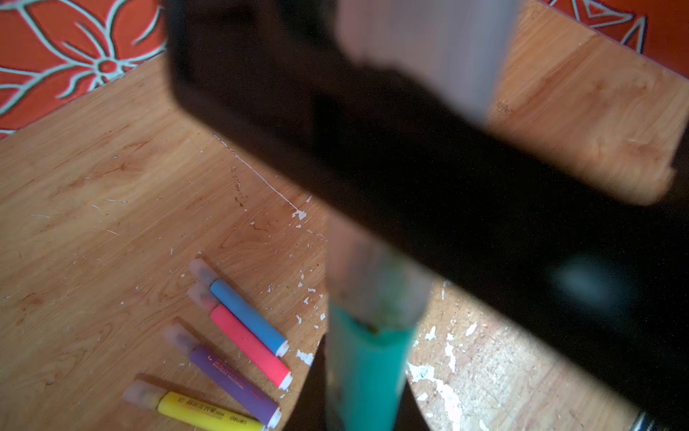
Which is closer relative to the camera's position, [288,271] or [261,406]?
[261,406]

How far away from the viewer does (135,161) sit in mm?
321

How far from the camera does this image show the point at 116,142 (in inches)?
13.14

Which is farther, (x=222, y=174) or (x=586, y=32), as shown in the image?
(x=586, y=32)

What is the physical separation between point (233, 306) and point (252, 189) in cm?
13.0

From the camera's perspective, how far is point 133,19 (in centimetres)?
37.2

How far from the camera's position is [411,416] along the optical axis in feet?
0.209

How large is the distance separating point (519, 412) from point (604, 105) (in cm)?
39.0

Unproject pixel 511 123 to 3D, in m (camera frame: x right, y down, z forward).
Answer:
(0.222, -0.108, 0.333)

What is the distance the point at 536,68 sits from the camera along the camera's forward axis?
1.210 feet

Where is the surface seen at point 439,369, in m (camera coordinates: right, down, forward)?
(0.084, 0.144, 0.231)

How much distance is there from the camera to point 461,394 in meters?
0.223

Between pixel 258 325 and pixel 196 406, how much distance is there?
0.078 metres

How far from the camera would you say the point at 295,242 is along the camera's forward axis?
27.8cm

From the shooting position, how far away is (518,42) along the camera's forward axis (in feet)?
1.279

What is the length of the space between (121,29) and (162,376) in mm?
463

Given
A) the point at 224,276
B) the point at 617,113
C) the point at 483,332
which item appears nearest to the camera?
the point at 483,332
